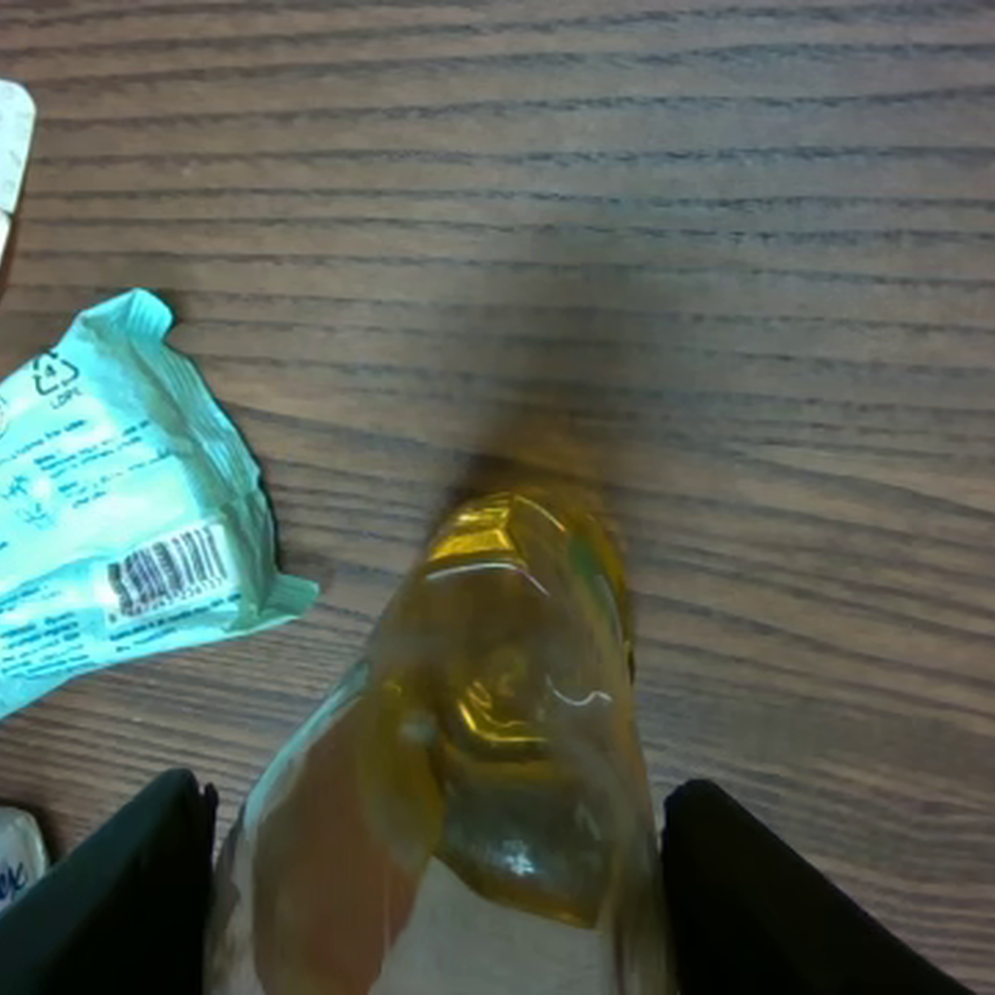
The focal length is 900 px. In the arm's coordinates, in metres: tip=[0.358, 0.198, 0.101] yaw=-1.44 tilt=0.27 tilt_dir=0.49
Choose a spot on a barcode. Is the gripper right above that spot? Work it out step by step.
Barcode: at (172, 570)
Spot straight below the gripper: (460, 822)
Offset right in the picture ≈ -0.069 m
Offset up in the picture ≈ 0.002 m
Picture right, in the arm's axes = (cos(yaw), sin(yaw)) = (cos(-1.44), sin(-1.44)) = (0.130, -0.991)
Picture up, in the arm's axes = (-sin(yaw), cos(yaw)) = (0.991, 0.130)
Move = offset right × picture right + offset up × picture up = -0.069 × (0.130, -0.991) + 0.002 × (0.991, 0.130) = (-0.007, 0.069) m
New position = tip + move = (0.358, 0.198) + (-0.007, 0.069) = (0.351, 0.267) m
Length of the move = √((-0.007)² + 0.069²) = 0.069 m
Lined up (within 0.02 m)? 0.069 ≥ 0.02, so no
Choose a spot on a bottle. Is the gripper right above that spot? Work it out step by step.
Bottle: at (443, 858)
Spot straight below the gripper: (460, 822)
Offset right in the picture ≈ 0.000 m
Offset up in the picture ≈ 0.004 m
Picture right, in the arm's axes = (cos(yaw), sin(yaw)) = (cos(-1.44), sin(-1.44)) = (0.130, -0.991)
Picture up, in the arm's axes = (-sin(yaw), cos(yaw)) = (0.991, 0.130)
Move = offset right × picture right + offset up × picture up = 0.000 × (0.130, -0.991) + 0.004 × (0.991, 0.130) = (0.004, 0.001) m
New position = tip + move = (0.358, 0.198) + (0.004, 0.001) = (0.362, 0.199) m
Length of the move = √(0.004² + 0.001²) = 0.004 m
Lined up (within 0.02 m)? 0.004 < 0.02, so yes
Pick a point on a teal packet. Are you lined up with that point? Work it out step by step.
Teal packet: at (17, 556)
Spot straight below the gripper: (460, 822)
Offset right in the picture ≈ -0.101 m
Offset up in the picture ≈ 0.005 m
Picture right, in the arm's axes = (cos(yaw), sin(yaw)) = (cos(-1.44), sin(-1.44)) = (0.130, -0.991)
Picture up, in the arm's axes = (-sin(yaw), cos(yaw)) = (0.991, 0.130)
Move = offset right × picture right + offset up × picture up = -0.101 × (0.130, -0.991) + 0.005 × (0.991, 0.130) = (-0.008, 0.101) m
New position = tip + move = (0.358, 0.198) + (-0.008, 0.101) = (0.350, 0.299) m
Length of the move = √((-0.008)² + 0.101²) = 0.101 m
Lined up (within 0.02 m)? 0.101 ≥ 0.02, so no
